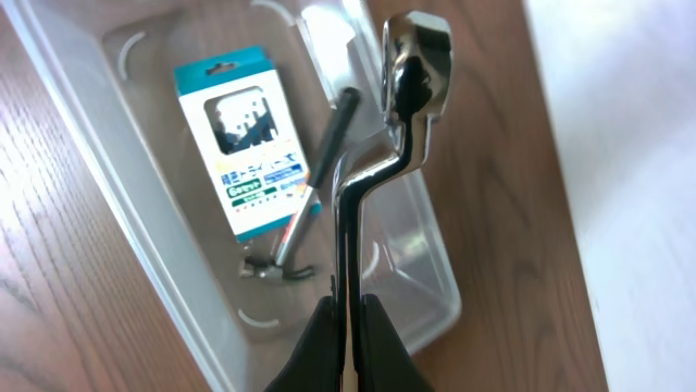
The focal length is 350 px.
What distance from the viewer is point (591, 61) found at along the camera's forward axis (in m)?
0.345

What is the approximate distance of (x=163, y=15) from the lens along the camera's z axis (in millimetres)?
280

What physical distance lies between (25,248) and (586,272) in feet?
1.942

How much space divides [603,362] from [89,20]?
0.699 metres

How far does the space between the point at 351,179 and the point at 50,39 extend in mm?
200

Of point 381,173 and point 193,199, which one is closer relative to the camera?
point 381,173

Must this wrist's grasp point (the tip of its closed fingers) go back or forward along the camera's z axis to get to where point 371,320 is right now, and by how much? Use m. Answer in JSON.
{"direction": "back", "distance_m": 0.019}

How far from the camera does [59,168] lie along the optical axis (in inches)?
10.60

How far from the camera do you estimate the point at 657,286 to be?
0.375m

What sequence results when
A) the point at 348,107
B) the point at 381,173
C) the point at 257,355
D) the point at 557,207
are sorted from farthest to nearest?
1. the point at 557,207
2. the point at 257,355
3. the point at 348,107
4. the point at 381,173

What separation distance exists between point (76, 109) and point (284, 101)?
14.3 cm

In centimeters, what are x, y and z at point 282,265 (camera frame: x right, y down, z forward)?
(-5.8, 6.6, 32.9)

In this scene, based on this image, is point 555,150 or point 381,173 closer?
point 381,173

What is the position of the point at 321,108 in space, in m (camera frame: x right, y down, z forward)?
(-0.022, -0.080, 0.327)

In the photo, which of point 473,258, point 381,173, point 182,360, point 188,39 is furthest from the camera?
point 473,258

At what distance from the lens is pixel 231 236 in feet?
1.029

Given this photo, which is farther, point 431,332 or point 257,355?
point 257,355

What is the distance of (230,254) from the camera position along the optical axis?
12.39 inches

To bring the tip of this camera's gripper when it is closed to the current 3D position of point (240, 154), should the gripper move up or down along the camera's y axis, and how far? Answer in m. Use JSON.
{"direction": "up", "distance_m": 0.067}

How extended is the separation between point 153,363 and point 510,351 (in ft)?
1.292

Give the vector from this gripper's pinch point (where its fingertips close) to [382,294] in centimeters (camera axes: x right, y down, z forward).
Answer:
(3.9, 6.9, 27.2)

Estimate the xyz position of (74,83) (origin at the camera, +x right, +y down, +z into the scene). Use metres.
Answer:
(-0.148, -0.061, 0.191)

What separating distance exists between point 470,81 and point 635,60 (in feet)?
0.460

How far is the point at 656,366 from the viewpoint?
416 mm

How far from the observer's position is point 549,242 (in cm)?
43.3

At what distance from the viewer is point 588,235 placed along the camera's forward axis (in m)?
0.428

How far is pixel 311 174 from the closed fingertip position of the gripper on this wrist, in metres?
0.201
